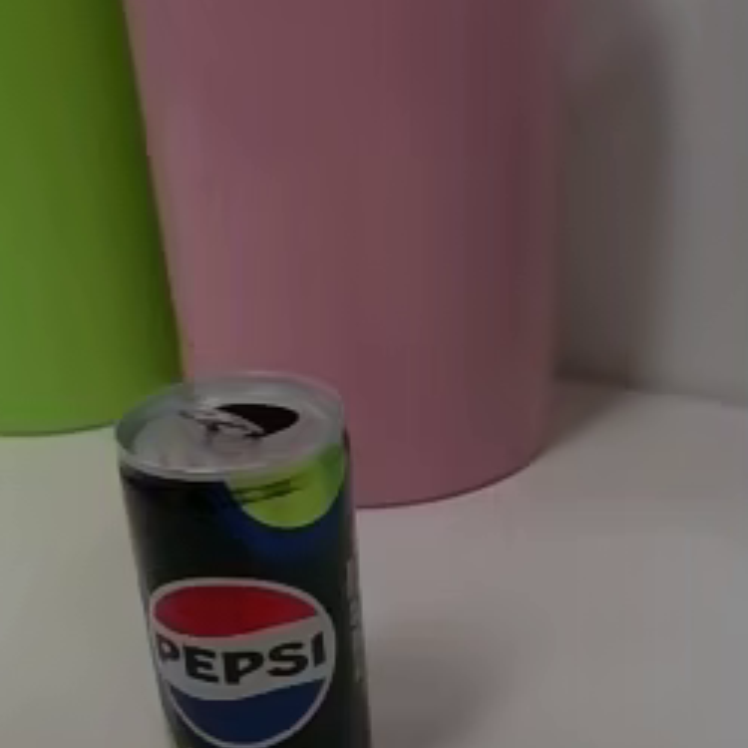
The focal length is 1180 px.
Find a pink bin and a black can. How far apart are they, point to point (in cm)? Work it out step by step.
Pink bin: at (351, 91), depth ≈ 35.7 cm
Black can: at (243, 528), depth ≈ 24.6 cm
Offset across the image ≈ 13.8 cm
Depth offset = 35.7 - 24.6 = 11.1 cm
Straight-line distance = √(offset across the image² + depth offset²) = √(13.8² + 11.1²) = 17.7 cm
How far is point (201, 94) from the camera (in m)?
0.371
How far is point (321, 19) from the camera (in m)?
0.346
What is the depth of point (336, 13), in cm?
34.5
